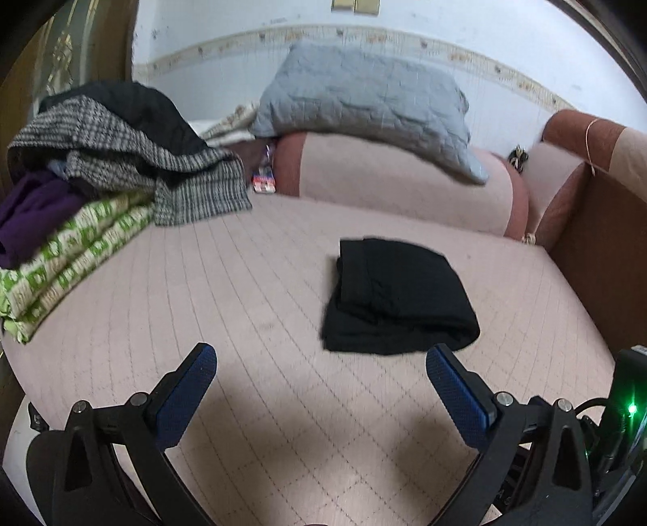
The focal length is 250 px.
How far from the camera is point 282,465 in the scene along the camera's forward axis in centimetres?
17.4

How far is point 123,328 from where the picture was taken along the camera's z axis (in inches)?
10.32

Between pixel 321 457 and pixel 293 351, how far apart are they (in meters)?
0.13

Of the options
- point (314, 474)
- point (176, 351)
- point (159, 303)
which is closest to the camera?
point (314, 474)

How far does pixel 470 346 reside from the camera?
0.30 m

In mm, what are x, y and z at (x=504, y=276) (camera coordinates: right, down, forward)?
(397, 10, 436)

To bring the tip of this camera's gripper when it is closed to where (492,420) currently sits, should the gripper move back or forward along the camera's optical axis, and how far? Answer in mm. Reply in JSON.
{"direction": "back", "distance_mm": 75}

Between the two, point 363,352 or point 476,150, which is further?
point 476,150

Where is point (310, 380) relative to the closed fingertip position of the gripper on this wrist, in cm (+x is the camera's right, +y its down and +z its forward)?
(-1.2, 8.4, 12.3)

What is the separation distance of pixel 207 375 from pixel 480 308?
1.376 feet

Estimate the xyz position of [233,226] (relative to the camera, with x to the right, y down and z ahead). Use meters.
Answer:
(-0.190, -0.098, 0.507)

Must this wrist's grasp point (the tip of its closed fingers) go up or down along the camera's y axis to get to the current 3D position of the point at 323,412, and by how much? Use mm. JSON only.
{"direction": "down", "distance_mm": 108}

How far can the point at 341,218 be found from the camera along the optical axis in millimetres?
577

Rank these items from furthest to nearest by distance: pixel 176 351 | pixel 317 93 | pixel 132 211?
pixel 317 93
pixel 132 211
pixel 176 351

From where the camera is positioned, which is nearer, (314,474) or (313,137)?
(314,474)

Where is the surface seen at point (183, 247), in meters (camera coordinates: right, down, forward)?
(-0.268, -0.047, 0.428)

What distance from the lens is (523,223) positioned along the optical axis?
59.0cm

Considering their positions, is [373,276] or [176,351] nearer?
[176,351]

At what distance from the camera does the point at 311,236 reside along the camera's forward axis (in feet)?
1.62

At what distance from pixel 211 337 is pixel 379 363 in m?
0.21

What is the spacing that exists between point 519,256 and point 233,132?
34.31 inches

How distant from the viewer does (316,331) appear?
31.2cm

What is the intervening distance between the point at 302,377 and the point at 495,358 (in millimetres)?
273

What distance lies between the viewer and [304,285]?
380 mm

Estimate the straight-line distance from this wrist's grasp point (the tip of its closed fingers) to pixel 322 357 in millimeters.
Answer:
165

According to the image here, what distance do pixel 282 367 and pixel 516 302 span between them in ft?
1.45

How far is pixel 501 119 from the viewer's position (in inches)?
25.01
